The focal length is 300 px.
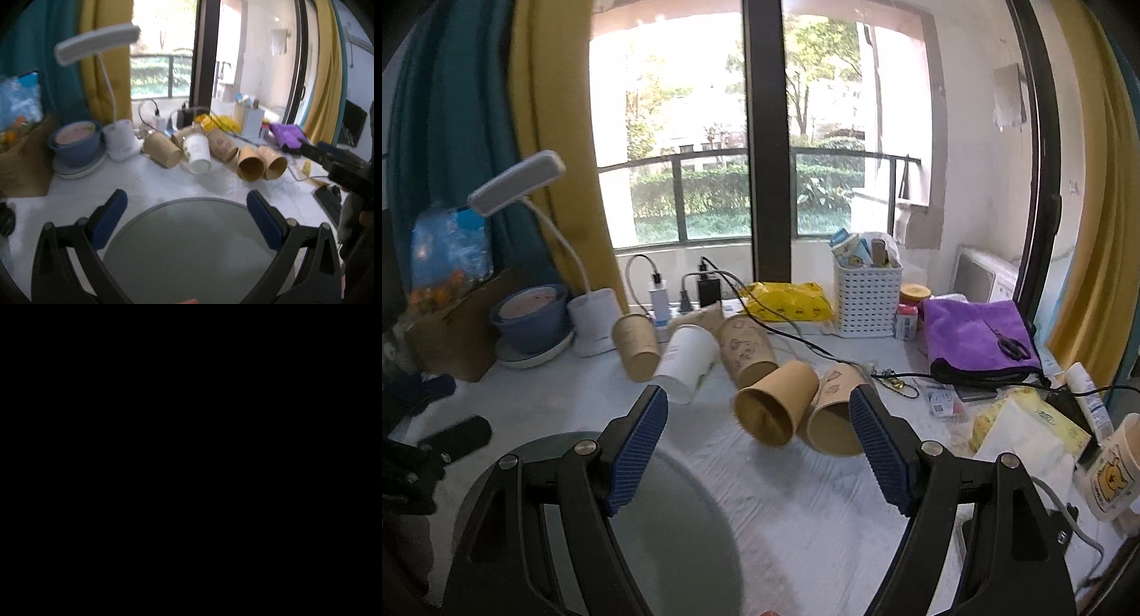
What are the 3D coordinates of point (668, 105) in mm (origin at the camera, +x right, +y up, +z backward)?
(-553, 1223, -1422)

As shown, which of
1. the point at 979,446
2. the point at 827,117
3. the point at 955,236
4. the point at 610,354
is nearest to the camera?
the point at 979,446

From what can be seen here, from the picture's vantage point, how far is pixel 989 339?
13.17 inches

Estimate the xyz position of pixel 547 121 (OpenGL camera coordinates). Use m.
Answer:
(-0.329, 0.287, -0.300)

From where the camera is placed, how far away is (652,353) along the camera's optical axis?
1.196 feet

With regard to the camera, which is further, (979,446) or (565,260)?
(565,260)

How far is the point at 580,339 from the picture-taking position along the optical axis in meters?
0.445

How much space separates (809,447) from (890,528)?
0.120 m

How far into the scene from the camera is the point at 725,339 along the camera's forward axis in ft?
1.232

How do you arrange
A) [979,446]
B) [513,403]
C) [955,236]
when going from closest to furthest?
[979,446] → [513,403] → [955,236]

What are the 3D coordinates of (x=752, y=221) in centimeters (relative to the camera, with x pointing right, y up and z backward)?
(-1.5, 16.9, -55.9)

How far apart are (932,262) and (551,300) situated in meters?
2.301

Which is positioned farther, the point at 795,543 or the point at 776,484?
the point at 776,484

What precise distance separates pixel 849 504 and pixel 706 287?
0.364 metres

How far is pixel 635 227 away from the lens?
186.0cm

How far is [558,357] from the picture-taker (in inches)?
16.38

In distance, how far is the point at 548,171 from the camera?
0.255 m

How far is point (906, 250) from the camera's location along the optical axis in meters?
1.935

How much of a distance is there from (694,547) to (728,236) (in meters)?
1.893

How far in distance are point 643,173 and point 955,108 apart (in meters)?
2.276

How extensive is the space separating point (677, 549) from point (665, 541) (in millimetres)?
14

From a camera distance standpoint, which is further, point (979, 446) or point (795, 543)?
point (979, 446)

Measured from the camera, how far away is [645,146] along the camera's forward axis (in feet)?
5.048
